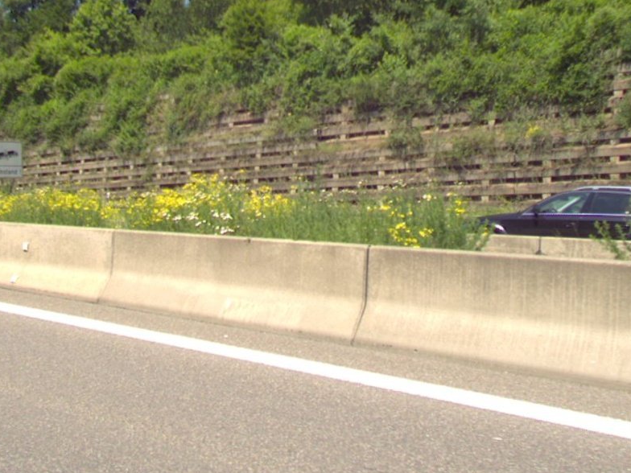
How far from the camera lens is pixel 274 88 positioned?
38882 millimetres

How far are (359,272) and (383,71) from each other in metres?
29.2

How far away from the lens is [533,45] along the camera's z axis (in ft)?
102

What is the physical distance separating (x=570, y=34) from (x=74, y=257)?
24632 mm

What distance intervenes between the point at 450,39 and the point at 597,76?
636 centimetres

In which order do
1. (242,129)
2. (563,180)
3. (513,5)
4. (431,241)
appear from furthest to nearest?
(242,129)
(513,5)
(563,180)
(431,241)

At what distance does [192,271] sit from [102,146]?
40.2 m

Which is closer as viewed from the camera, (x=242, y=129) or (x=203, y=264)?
(x=203, y=264)

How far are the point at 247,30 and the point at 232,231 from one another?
33.3 meters

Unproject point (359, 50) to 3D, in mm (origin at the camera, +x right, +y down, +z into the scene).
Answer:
(1981, -8224, 36071)

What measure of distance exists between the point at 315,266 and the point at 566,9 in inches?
1067

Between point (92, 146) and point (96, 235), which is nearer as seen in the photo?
point (96, 235)

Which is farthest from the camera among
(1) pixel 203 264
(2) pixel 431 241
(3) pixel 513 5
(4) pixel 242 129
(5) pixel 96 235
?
(4) pixel 242 129

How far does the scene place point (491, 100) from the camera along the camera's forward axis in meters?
31.7

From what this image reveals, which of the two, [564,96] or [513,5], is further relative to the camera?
[513,5]

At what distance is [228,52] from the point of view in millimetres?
40407

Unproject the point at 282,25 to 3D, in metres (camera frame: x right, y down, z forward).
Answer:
(-1.75, -10.61, 40.67)

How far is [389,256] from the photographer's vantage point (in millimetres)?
6804

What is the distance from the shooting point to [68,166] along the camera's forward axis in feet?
159

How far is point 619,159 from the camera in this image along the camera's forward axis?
28209 millimetres

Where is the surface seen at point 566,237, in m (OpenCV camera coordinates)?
(2.43, 0.00, 8.05)

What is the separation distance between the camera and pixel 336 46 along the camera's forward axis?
36.9m

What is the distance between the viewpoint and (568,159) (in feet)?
95.9
